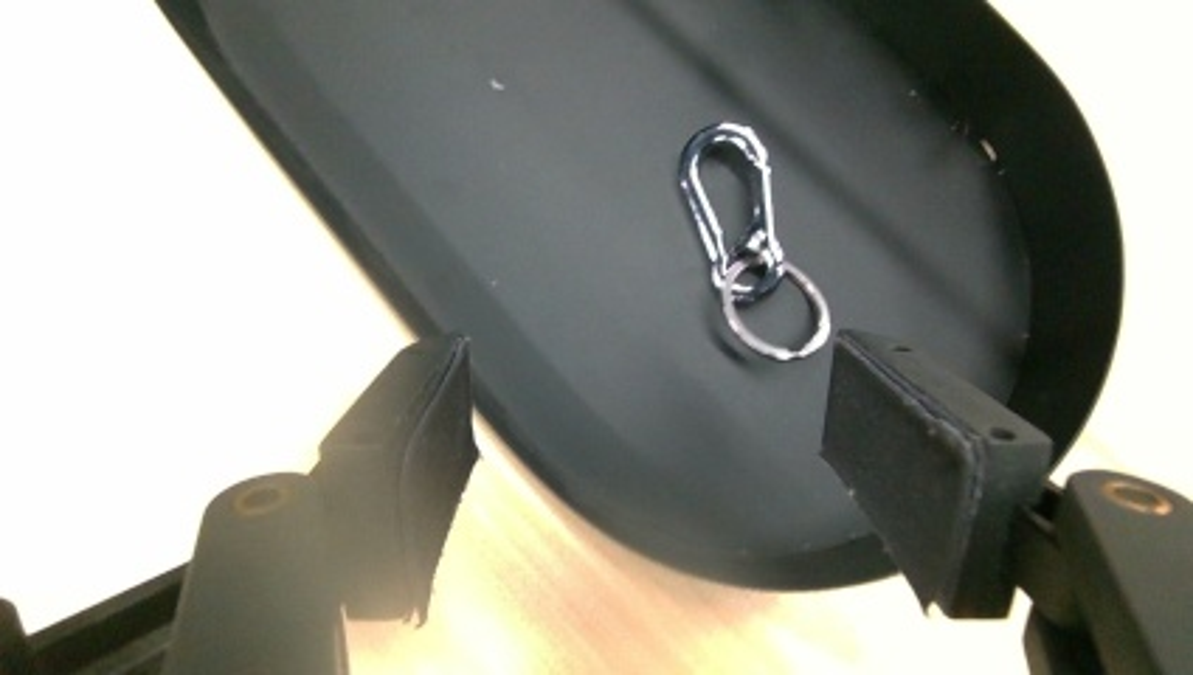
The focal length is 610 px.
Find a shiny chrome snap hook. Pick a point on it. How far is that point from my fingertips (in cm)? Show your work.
Where the fingertips would meet: pixel (643, 372), depth ≈ 11.2 cm
Shiny chrome snap hook: pixel (755, 254), depth ≈ 16.7 cm
Ahead = object depth - fingertip depth = 16.7 - 11.2 = 5.5 cm
Right of the fingertips ≈ 3.5 cm
Down from the fingertips ≈ -2.9 cm
Total distance = √(ahead² + right² + down²) = √(5.5² + 3.5² + (-2.9)²) = 7.1 cm
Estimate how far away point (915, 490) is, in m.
0.08
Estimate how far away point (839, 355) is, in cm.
9.4
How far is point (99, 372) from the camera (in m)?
0.17
